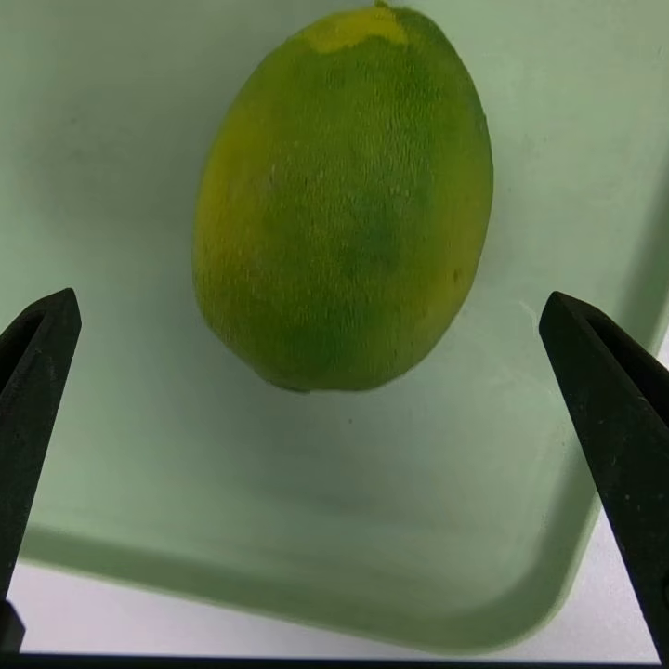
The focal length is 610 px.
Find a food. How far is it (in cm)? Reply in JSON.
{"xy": [347, 179], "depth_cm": 10.9}
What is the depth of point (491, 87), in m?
0.157
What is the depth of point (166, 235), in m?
0.181
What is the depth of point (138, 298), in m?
0.188
